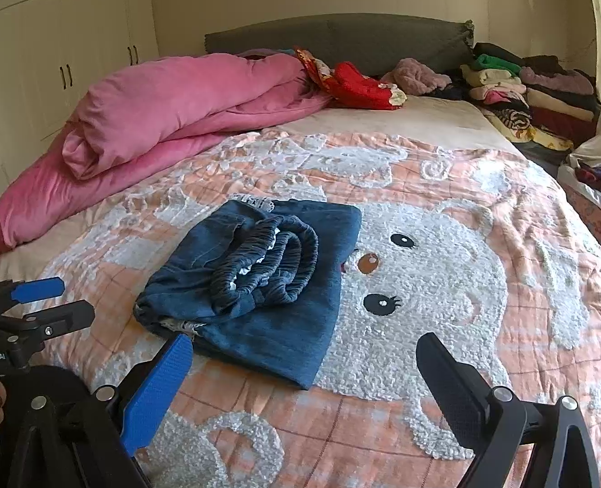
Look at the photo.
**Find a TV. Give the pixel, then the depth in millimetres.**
can't see any TV

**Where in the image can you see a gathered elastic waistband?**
(271,255)

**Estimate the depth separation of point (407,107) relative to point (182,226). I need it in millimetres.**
662 mm

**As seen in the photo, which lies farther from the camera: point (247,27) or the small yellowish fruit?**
small yellowish fruit not visible

